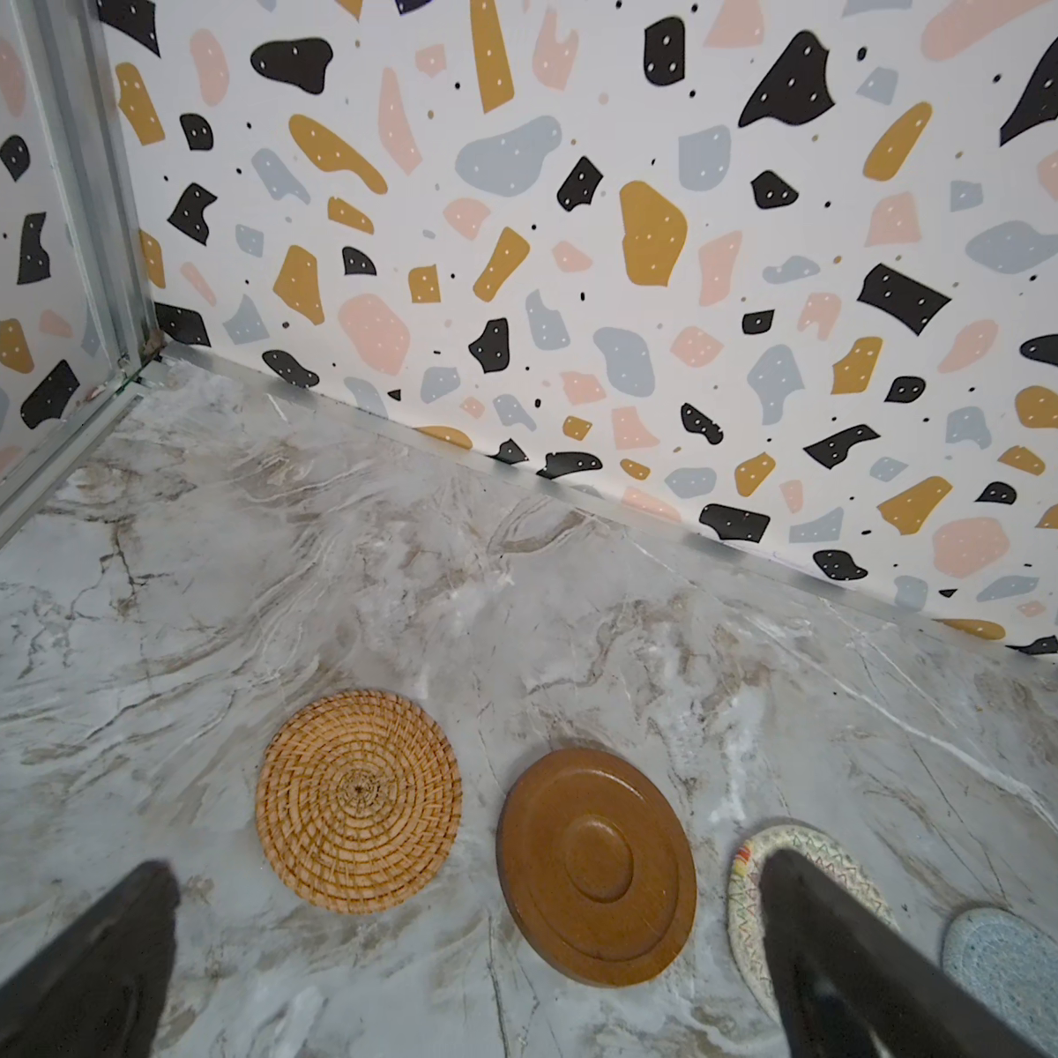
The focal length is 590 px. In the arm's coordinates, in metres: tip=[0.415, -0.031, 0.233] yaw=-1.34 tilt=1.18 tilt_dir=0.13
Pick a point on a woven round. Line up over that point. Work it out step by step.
Woven round: pixel (361, 787)
Going straight down, the gripper lands at: (342, 1032)
Offset right in the picture ~ -0.003 m
Offset up in the picture ~ 0.097 m
Picture right, in the arm's axes = (cos(yaw), sin(yaw)) = (cos(-1.34), sin(-1.34)) = (0.229, -0.973)
Picture up, in the arm's axes = (-sin(yaw), cos(yaw)) = (0.973, 0.229)
Move = offset right * picture right + offset up * picture up = -0.003 * (0.229, -0.973) + 0.097 * (0.973, 0.229) = (0.094, 0.025) m
Target = tip + move = (0.415, -0.031) + (0.094, 0.025) = (0.509, -0.006) m
Length of the move = sqrt(0.094**2 + 0.025**2) = 0.097 m
Lined up to begin with (within 0.02 m)? 0.097 >= 0.02, so no
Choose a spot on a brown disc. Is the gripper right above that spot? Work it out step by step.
Brown disc: pixel (595, 857)
Going straight down, the gripper lands at: (342, 1032)
Offset right in the picture ~ 0.127 m
Offset up in the picture ~ 0.071 m
Picture right, in the arm's axes = (cos(yaw), sin(yaw)) = (cos(-1.34), sin(-1.34)) = (0.229, -0.973)
Picture up, in the arm's axes = (-sin(yaw), cos(yaw)) = (0.973, 0.229)
Move = offset right * picture right + offset up * picture up = 0.127 * (0.229, -0.973) + 0.071 * (0.973, 0.229) = (0.098, -0.107) m
Target = tip + move = (0.415, -0.031) + (0.098, -0.107) = (0.513, -0.138) m
Length of the move = sqrt(0.098**2 + (-0.107)**2) = 0.145 m
Lined up (within 0.02 m)? 0.145 >= 0.02, so no
